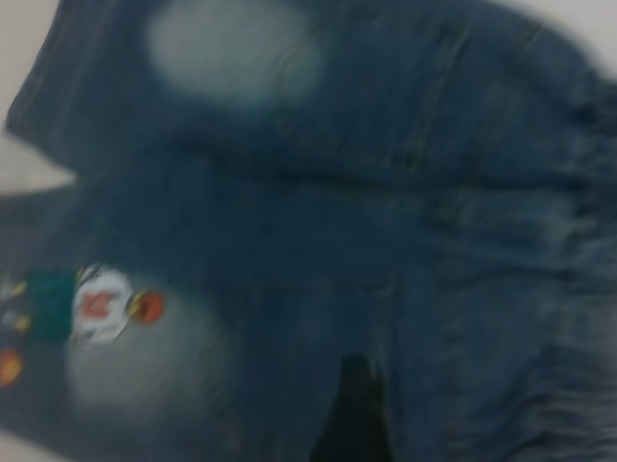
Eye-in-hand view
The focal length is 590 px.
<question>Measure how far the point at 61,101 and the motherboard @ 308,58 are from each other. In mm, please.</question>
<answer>The camera can't see the motherboard from here.</answer>
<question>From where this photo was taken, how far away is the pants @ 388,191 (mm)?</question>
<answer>About 439 mm.</answer>
